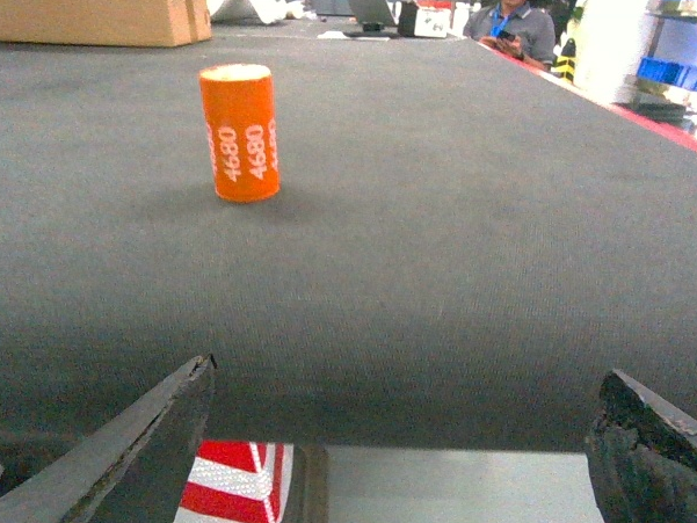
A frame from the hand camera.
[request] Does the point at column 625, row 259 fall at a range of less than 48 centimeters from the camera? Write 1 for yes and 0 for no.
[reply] 1
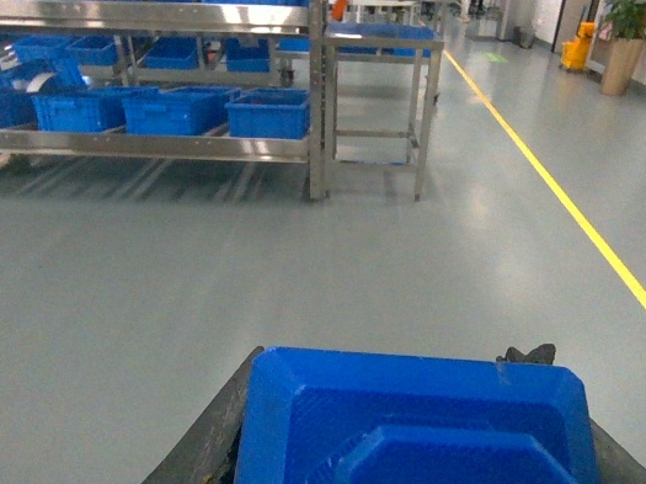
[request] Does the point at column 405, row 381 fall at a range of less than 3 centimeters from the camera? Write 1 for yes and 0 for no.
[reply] 0
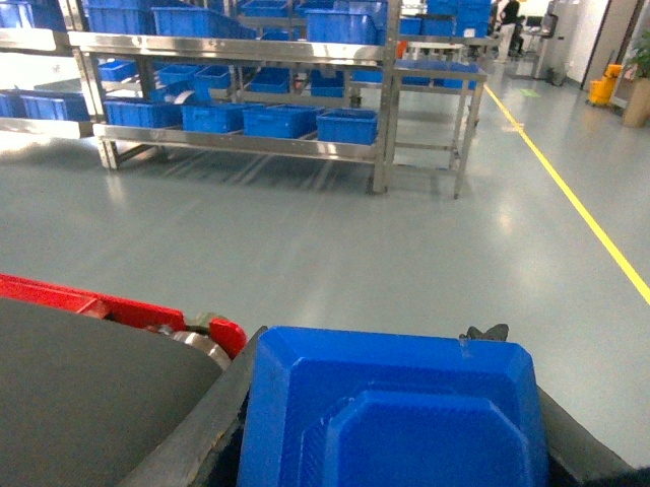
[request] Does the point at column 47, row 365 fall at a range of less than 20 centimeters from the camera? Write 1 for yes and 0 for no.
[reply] 0
